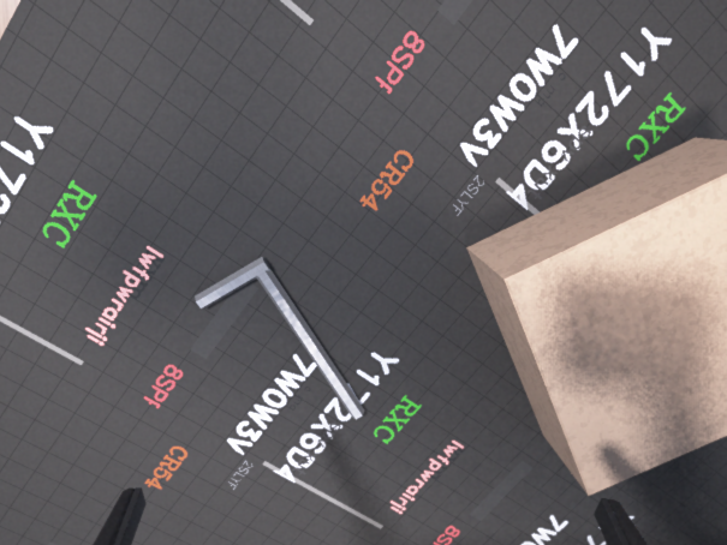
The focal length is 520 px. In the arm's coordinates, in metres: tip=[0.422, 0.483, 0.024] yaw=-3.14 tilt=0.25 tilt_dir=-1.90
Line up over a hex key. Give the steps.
Hex key: pixel (291, 317)
Spot straight below the gripper: (336, 319)
Error right in the picture ≈ -0.019 m
Error up in the picture ≈ 0.003 m
Picture right, in the arm's axes = (cos(yaw), sin(yaw)) = (cos(-3.14), sin(-3.14)) = (-1.000, -0.002)
Picture up, in the arm's axes = (-sin(yaw), cos(yaw)) = (0.002, -1.000)
Move = error right * picture right + error up * picture up = -0.019 * (-1.000, -0.002) + 0.003 * (0.002, -1.000) = (0.019, -0.003) m
Target = tip + move = (0.422, 0.483) + (0.019, -0.003) = (0.441, 0.480) m
Distance to move = sqrt(0.019^2 + (-0.003)^2) = 0.019 m
Lined up already (within 0.02 m)? 0.019 < 0.02, so yes
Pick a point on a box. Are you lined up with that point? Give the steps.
Box: pixel (621, 313)
Spot straight below the gripper: (336, 319)
Error right in the picture ≈ 0.095 m
Error up in the picture ≈ 0.019 m
Picture right, in the arm's axes = (cos(yaw), sin(yaw)) = (cos(-3.14), sin(-3.14)) = (-1.000, -0.002)
Picture up, in the arm's axes = (-sin(yaw), cos(yaw)) = (0.002, -1.000)
Move = error right * picture right + error up * picture up = 0.095 * (-1.000, -0.002) + 0.019 * (0.002, -1.000) = (-0.095, -0.019) m
Target = tip + move = (0.422, 0.483) + (-0.095, -0.019) = (0.327, 0.464) m
Distance to move = sqrt((-0.095)^2 + (-0.019)^2) = 0.097 m
Lined up (within 0.02 m)? 0.097 >= 0.02, so no
